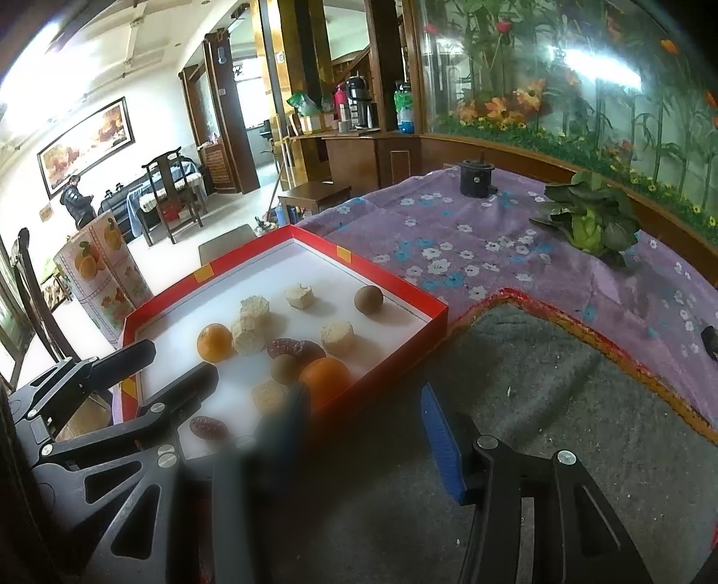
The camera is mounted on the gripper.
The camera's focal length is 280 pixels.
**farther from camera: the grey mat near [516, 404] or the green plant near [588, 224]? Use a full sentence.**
From the camera's viewpoint, the farther of the grey mat near [516, 404] and the green plant near [588, 224] is the green plant.

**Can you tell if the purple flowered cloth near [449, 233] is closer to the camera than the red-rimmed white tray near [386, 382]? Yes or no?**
no

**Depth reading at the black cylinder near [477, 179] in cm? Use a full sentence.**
Looking through the camera, the black cylinder near [477, 179] is about 41.5 cm away.

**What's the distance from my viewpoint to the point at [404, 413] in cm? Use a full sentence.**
The distance between the camera and the point at [404, 413] comes out to 17.3 cm.

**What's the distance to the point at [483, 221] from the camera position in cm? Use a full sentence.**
Judging by eye, the point at [483, 221] is 36.9 cm from the camera.

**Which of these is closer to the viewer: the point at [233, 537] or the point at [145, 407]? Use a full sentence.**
Out of the point at [233, 537] and the point at [145, 407], closest to the camera is the point at [233, 537].

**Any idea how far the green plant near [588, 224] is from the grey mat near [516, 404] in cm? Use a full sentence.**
The real-world distance between the green plant near [588, 224] and the grey mat near [516, 404] is approximately 29.0 cm.

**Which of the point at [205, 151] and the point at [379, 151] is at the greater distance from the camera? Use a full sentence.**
Ranking the point at [205, 151] and the point at [379, 151] by depth, the farther comes out as the point at [205, 151].

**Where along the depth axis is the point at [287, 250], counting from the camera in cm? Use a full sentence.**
Measured from the camera, the point at [287, 250] is 34.6 cm away.

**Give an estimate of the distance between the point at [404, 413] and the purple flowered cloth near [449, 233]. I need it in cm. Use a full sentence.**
The 3D distance between the point at [404, 413] and the purple flowered cloth near [449, 233] comes to 26.3 cm.

